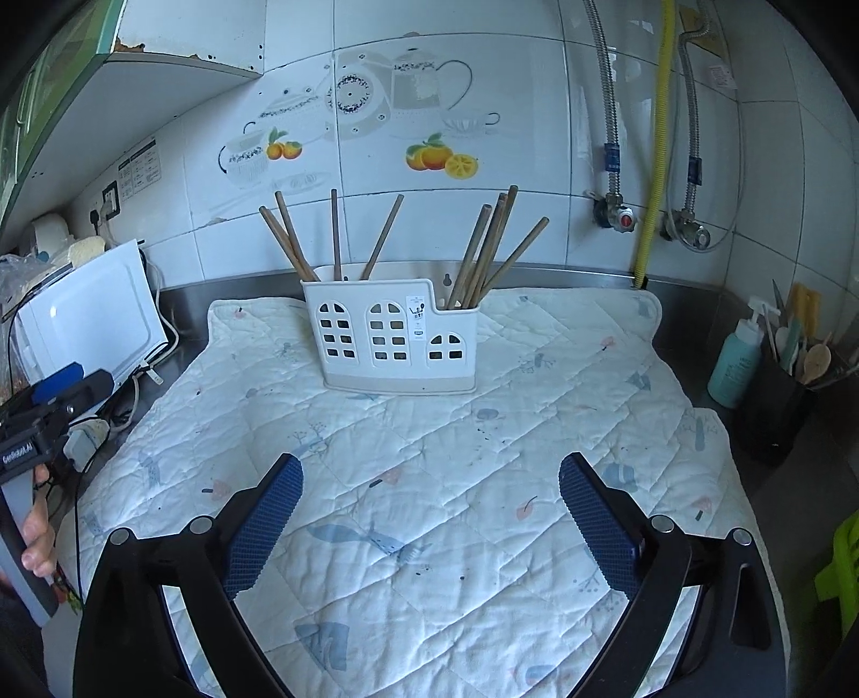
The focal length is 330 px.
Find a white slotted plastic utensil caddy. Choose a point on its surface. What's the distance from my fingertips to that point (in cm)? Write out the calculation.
Where the fingertips would meet: pixel (431, 456), depth ≈ 12.9 cm
White slotted plastic utensil caddy: pixel (383, 335), depth ≈ 35.6 cm
Ahead = object depth − fingertip depth = 35.6 − 12.9 = 22.7 cm
Right of the fingertips ≈ -5.0 cm
Down from the fingertips ≈ -6.8 cm
Distance = √(ahead² + right² + down²) = √(22.7² + (-5.0)² + (-6.8)²) = 24.2 cm
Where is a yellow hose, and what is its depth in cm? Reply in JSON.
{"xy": [657, 142], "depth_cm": 28.6}
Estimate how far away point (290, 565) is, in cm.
21.2
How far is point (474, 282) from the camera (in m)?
0.308
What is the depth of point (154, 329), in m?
0.499
